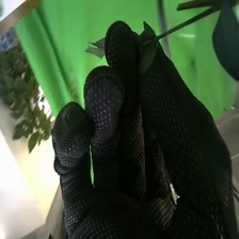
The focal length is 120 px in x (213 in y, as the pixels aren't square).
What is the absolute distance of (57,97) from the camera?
4.323 feet

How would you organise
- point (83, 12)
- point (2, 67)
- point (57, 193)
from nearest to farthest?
point (83, 12) → point (2, 67) → point (57, 193)

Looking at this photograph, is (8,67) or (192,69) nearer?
(192,69)

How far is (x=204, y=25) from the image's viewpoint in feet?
3.992

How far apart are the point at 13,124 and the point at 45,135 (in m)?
0.629

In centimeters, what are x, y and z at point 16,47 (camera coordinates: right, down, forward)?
(-213.7, -82.2, 245.2)

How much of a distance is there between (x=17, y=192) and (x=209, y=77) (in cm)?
355.6

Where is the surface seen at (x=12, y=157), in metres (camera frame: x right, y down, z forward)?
(-2.126, 0.427, 2.343)

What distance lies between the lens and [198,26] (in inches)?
48.16

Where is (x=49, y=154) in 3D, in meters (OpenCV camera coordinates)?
(-1.889, 0.531, 3.185)

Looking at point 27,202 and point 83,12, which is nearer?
point 83,12

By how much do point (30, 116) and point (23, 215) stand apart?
1.234 metres

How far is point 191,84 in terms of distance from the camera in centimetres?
139.7

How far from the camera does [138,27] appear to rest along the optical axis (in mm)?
1151

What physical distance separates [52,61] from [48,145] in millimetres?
2393

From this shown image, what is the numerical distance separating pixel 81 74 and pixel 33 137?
2.152 meters

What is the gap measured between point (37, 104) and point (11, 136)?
65.7 cm

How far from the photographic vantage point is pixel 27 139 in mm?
2641

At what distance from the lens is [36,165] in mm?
2775

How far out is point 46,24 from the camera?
118.2 cm

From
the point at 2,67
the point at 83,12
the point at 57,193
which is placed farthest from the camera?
the point at 57,193

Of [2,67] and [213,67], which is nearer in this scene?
[213,67]

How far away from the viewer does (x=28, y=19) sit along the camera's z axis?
1120mm
